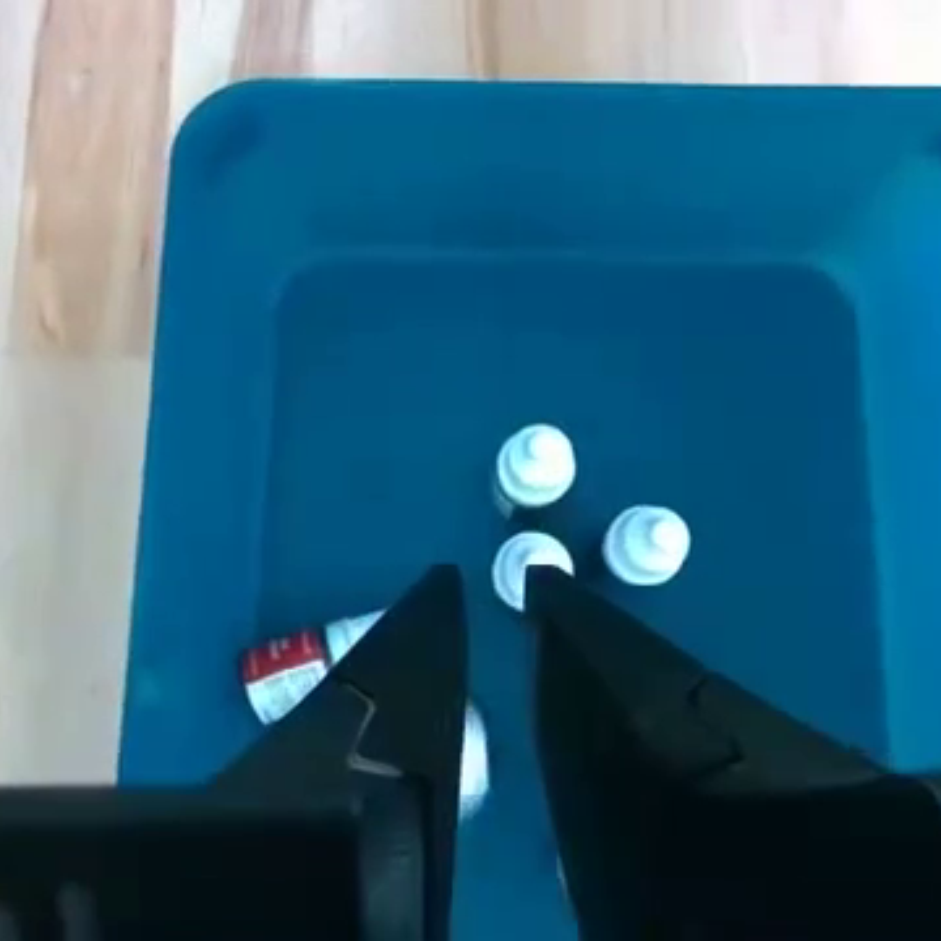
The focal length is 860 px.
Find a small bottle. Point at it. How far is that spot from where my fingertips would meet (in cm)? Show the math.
Where the fingertips would meet: pixel (506, 614), depth ≈ 10.9 cm
Small bottle: pixel (539, 458), depth ≈ 19.4 cm
Ahead = object depth - fingertip depth = 19.4 - 10.9 = 8.5 cm
Right of the fingertips ≈ 1.6 cm
Down from the fingertips ≈ -2.1 cm
Straight-line distance = sqrt(ahead^2 + right^2 + down^2) = sqrt(8.5^2 + 1.6^2 + (-2.1)^2) = 8.9 cm
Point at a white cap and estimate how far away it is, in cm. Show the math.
Position in the image: (649, 539)
Edge pixels: (605, 544), (688, 544)
Apparent size = 688 - 605 = 83 px
Physical size ≈ 2.0 cm
Distance = focal length * physical size / apparent size = 860 * 2.0 / 83 = 20.7 cm
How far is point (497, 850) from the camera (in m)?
0.212
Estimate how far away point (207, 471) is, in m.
0.193
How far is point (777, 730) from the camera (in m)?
0.065
